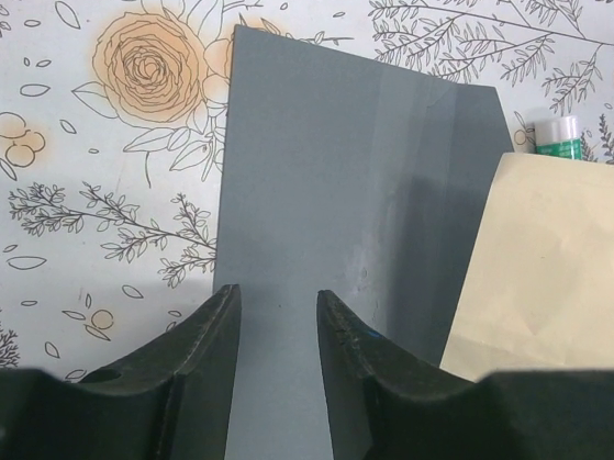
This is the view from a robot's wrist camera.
What depth would a depth sensor at the camera report for the surface at column 36, row 266 (metres)? Number only. 0.140
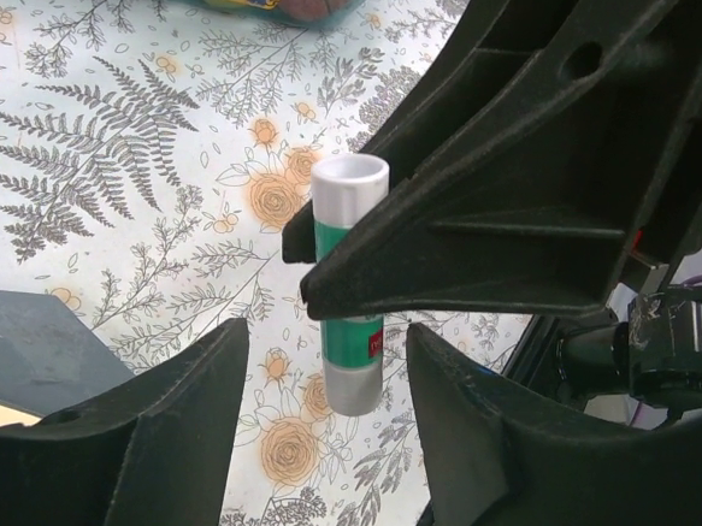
What depth would a depth sensor at the camera report for the surface at column 116, row 372 (metres)? Number only. 0.243
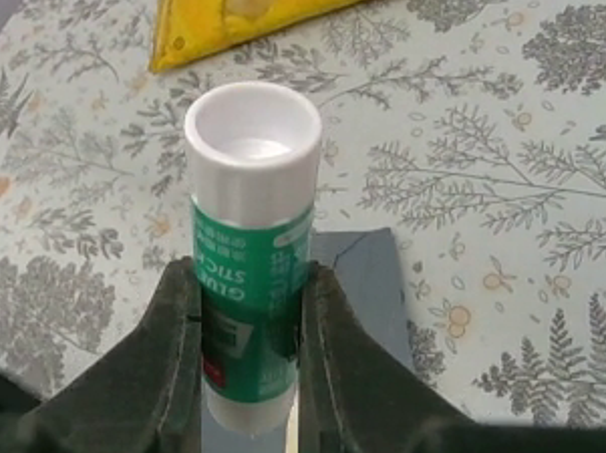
What depth would a depth sensor at the camera report for the surface at column 33, row 212 (metres)? Number only. 0.601
